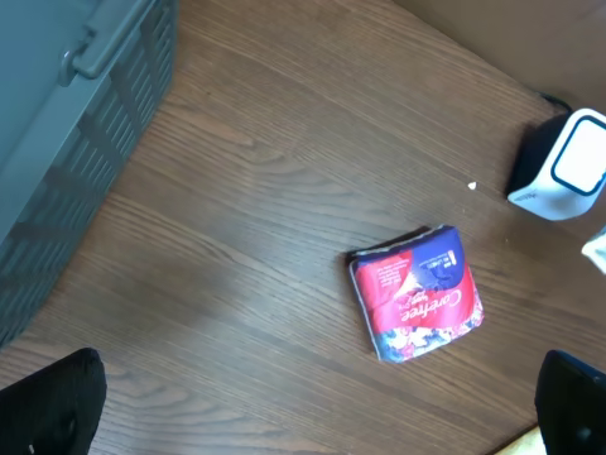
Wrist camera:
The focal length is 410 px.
the basket located at <24, 139> camera distance (mm): 228
left or right the basket located at <24, 139>: left
